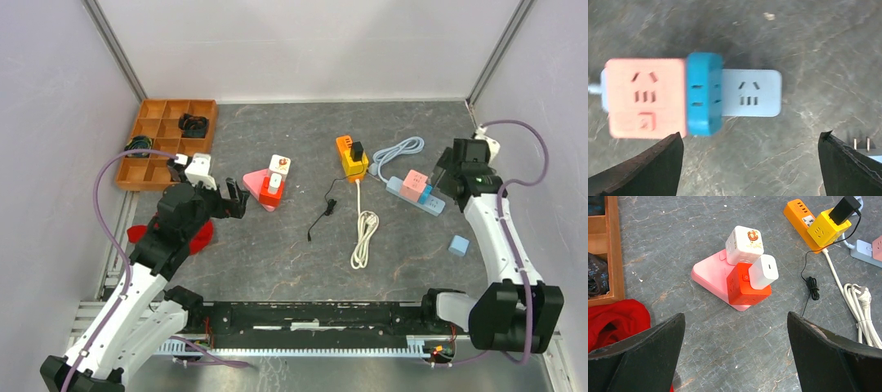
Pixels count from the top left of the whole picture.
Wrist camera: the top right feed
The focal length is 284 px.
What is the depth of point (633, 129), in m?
0.212
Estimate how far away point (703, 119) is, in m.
0.210
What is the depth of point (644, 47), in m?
0.292
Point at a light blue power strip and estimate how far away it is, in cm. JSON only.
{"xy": [755, 90], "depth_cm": 26.4}
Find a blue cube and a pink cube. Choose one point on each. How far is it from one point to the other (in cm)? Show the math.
Blue cube: at (704, 93), depth ≈ 20.7 cm
Pink cube: at (644, 97), depth ≈ 20.7 cm
Gap in the image plane ≈ 4.5 cm
Depth gap = 20.7 - 20.7 = 0.0 cm
Straight-line distance = √(gap in the image plane² + depth gap²) = √(4.5² + 0.0²) = 4.5 cm
